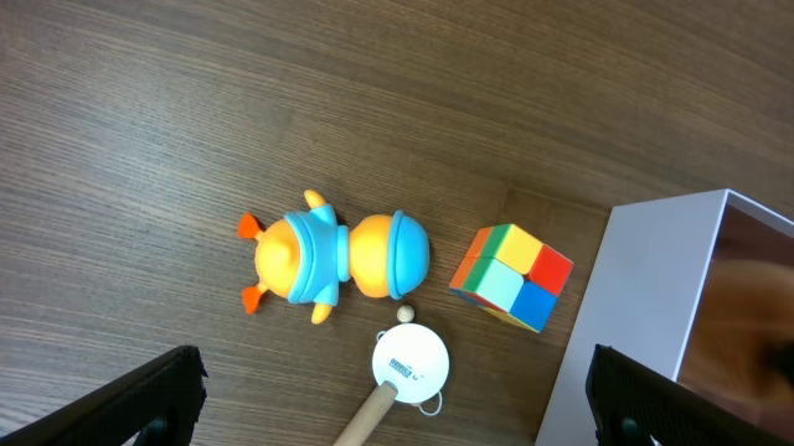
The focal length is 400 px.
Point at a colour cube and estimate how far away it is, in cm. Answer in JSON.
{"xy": [511, 274], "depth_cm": 24.3}
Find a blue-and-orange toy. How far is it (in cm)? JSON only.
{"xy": [310, 255], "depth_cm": 22.1}
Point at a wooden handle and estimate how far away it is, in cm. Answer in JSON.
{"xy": [376, 406], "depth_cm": 25.5}
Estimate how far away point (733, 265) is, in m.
0.251
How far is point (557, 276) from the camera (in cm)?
24.9
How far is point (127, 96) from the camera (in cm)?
25.4
